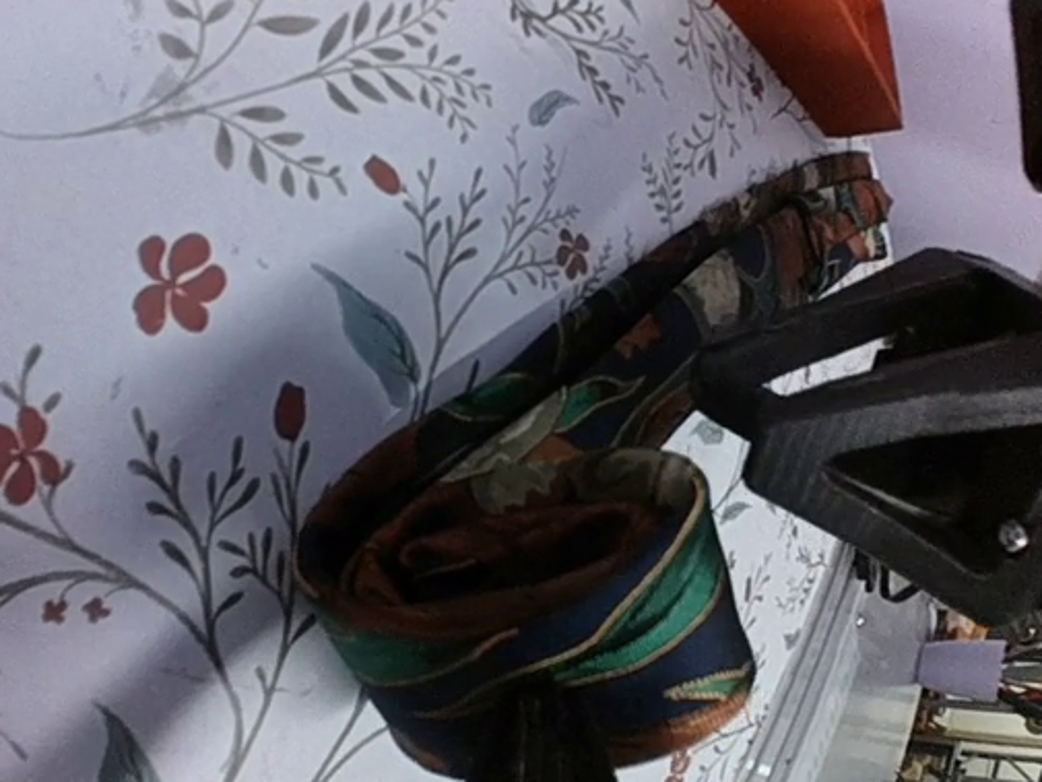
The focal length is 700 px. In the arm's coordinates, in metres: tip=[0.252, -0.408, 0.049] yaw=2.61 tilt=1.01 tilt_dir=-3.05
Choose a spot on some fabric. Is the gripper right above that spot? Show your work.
Fabric: at (521, 537)
Where the gripper would land: (352, 655)
Offset right in the image ~ 0.008 m
Offset up in the image ~ 0.026 m
Image right, in the arm's axes = (cos(yaw), sin(yaw)) = (cos(2.61), sin(2.61)) = (-0.862, 0.507)
Image up, in the arm's axes = (-sin(yaw), cos(yaw)) = (-0.507, -0.862)
Move = offset right * image right + offset up * image up = 0.008 * (-0.862, 0.507) + 0.026 * (-0.507, -0.862) = (-0.020, -0.018) m
Goal = tip + move = (0.252, -0.408) + (-0.020, -0.018) = (0.232, -0.426) m
Length of the move = sqrt((-0.020)**2 + (-0.018)**2) = 0.027 m
Lined up (within 0.02 m)? 0.027 >= 0.02, so no
